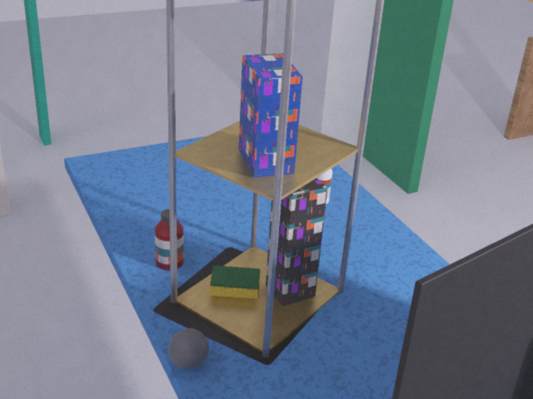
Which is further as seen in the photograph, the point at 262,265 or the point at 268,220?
the point at 268,220

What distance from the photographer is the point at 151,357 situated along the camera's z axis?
8.041ft

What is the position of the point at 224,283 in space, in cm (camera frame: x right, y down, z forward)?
(-7.8, 15.7, 136.1)

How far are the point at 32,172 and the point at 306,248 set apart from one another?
2.456 metres

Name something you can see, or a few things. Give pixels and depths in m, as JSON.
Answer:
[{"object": "sponge", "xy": [235, 282], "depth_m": 1.367}, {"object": "ball", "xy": [188, 348], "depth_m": 1.178}]

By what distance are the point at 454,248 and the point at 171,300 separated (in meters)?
2.002

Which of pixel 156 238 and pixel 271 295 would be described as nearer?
pixel 271 295

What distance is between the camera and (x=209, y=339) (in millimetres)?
1281

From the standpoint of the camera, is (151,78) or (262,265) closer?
(262,265)

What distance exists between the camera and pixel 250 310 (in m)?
1.346

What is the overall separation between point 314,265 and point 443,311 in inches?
23.90

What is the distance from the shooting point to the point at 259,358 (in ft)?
4.091

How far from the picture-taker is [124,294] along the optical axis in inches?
107.31

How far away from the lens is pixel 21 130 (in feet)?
12.567

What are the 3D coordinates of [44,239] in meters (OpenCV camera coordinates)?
(-0.905, 0.165, 2.998)

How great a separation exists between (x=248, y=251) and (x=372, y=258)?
0.257 meters

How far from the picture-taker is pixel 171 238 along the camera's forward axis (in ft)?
4.217

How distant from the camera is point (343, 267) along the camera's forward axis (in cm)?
138.0
